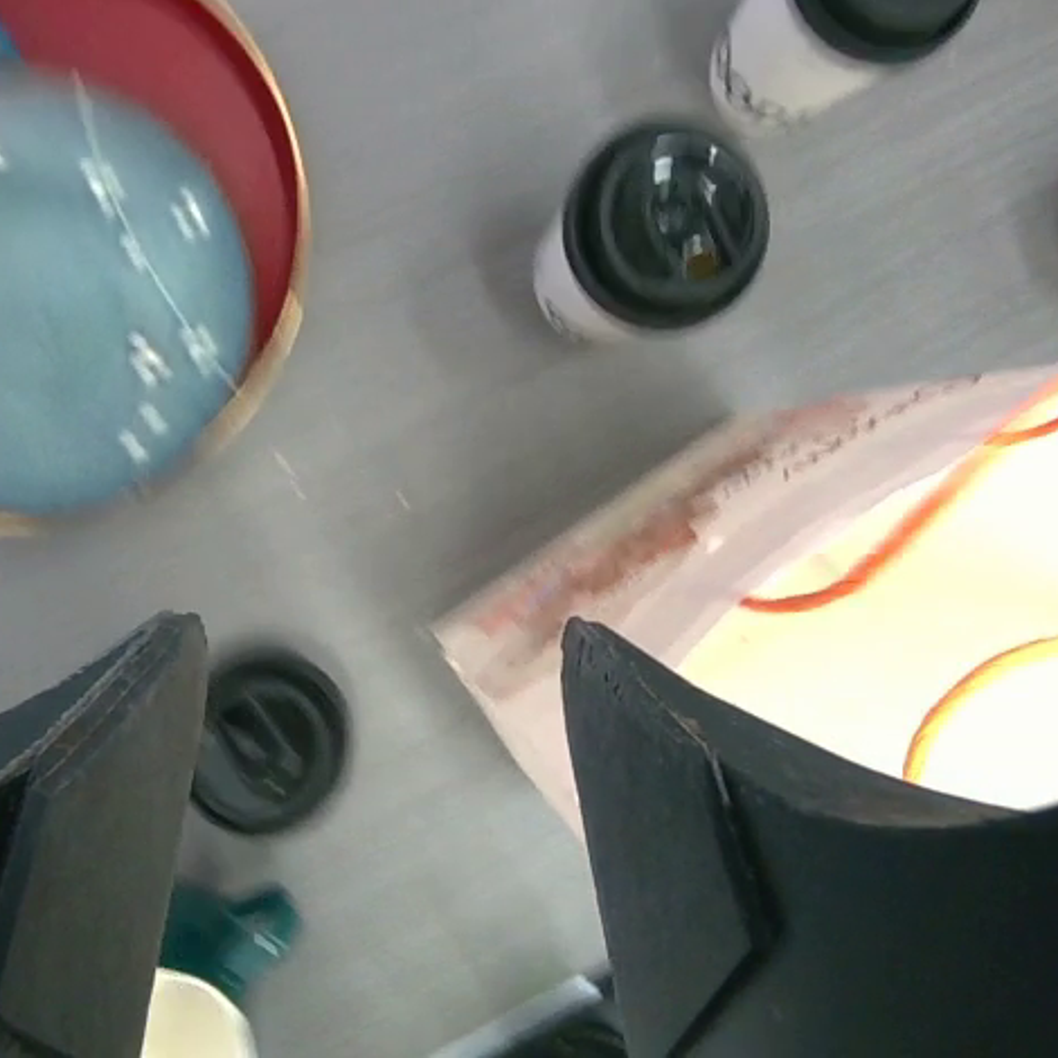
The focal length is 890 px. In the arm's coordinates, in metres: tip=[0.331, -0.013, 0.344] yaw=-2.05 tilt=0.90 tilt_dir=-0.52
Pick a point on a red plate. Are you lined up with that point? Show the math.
Red plate: pixel (156, 39)
Where the gripper would land if lowered straight down: (352, 569)
Error right in the image ~ -0.102 m
Error up in the image ~ 0.272 m
Image right, in the arm's axes = (cos(yaw), sin(yaw)) = (cos(-2.05), sin(-2.05)) = (-0.461, -0.887)
Image up, in the arm's axes = (-sin(yaw), cos(yaw)) = (0.887, -0.461)
Move = error right * image right + error up * image up = -0.102 * (-0.461, -0.887) + 0.272 * (0.887, -0.461) = (0.288, -0.035) m
New position = tip + move = (0.331, -0.013) + (0.288, -0.035) = (0.619, -0.048) m
Distance to move = sqrt(0.288**2 + (-0.035)**2) = 0.290 m
Lined up (within 0.02 m)? 0.290 >= 0.02, so no
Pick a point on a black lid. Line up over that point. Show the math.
Black lid: pixel (275, 721)
Where the gripper would land if lowered straight down: (352, 569)
Error right in the image ~ -0.038 m
Error up in the image ~ -0.073 m
Image right, in the arm's axes = (cos(yaw), sin(yaw)) = (cos(-2.05), sin(-2.05)) = (-0.461, -0.887)
Image up, in the arm's axes = (-sin(yaw), cos(yaw)) = (0.887, -0.461)
Move = error right * image right + error up * image up = -0.038 * (-0.461, -0.887) + (-0.073) * (0.887, -0.461) = (-0.047, 0.067) m
New position = tip + move = (0.331, -0.013) + (-0.047, 0.067) = (0.284, 0.054) m
Distance to move = sqrt((-0.047)**2 + 0.067**2) = 0.082 m
Lined up already (within 0.02 m)? 0.082 >= 0.02, so no
